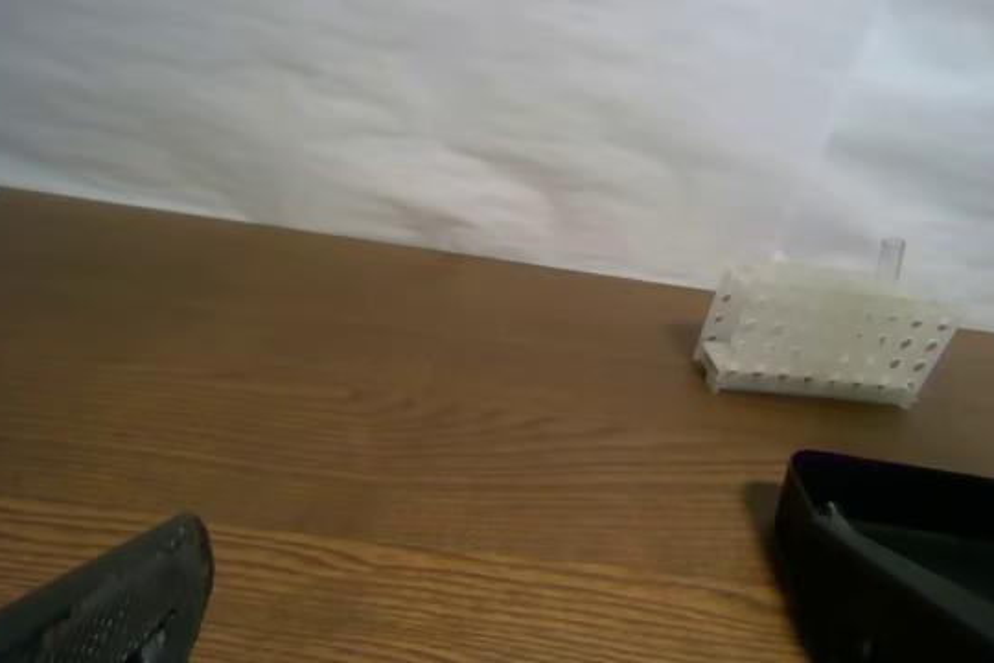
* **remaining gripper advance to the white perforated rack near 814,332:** 354 millimeters
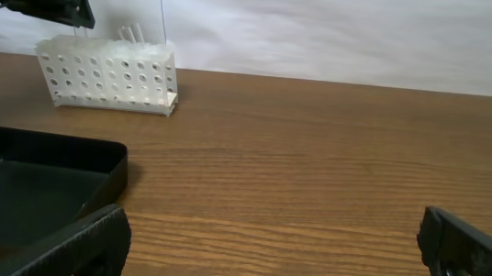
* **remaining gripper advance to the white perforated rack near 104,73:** 342 millimeters
